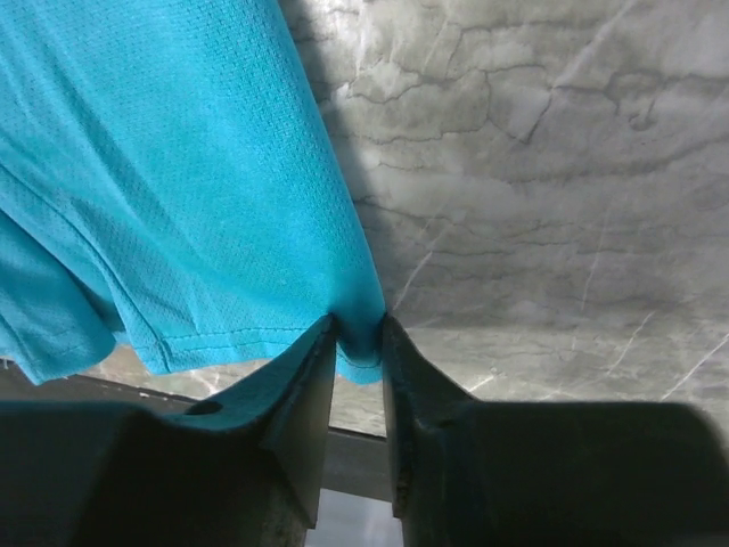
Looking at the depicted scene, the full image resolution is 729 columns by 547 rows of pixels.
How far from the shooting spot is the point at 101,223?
13.1 centimetres

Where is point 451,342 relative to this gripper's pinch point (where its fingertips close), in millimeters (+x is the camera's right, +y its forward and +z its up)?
(32, 6, -6)

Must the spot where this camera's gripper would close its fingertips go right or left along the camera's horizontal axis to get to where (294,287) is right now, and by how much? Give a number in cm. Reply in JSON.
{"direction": "left", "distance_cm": 1.9}

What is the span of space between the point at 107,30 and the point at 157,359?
118 mm

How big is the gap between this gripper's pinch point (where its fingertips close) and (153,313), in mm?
73

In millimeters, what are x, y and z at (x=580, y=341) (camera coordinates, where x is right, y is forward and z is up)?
(65, 140, -22)

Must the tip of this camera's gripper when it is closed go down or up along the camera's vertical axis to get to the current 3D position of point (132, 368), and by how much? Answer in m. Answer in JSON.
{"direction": "down", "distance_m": 0.033}

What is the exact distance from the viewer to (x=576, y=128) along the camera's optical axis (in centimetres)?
8.7

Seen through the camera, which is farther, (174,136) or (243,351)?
(243,351)

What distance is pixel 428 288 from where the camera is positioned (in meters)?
0.135

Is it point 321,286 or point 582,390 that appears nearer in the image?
point 321,286

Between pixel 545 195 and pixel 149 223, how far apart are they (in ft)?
0.346

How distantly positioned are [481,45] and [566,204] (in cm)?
4.2

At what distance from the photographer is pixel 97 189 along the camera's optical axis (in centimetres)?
12.1

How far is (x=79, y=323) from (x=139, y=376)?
88 millimetres

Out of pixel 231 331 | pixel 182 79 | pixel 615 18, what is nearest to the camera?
pixel 615 18

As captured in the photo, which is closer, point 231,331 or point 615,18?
point 615,18

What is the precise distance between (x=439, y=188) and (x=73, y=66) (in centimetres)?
8.4

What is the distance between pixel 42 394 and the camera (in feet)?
0.951

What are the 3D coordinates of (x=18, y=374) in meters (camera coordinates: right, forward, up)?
(-0.221, 0.275, -0.064)

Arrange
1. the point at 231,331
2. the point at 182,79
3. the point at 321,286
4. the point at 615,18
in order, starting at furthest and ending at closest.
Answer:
1. the point at 231,331
2. the point at 321,286
3. the point at 182,79
4. the point at 615,18

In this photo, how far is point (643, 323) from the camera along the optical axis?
0.419 ft

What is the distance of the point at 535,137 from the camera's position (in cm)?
9.1

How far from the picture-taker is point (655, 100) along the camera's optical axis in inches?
3.17

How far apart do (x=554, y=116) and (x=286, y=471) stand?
3.21 inches

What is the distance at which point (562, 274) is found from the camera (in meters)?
0.119

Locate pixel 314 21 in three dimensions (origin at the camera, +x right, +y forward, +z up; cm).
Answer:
(-1.1, 8.1, 4.6)
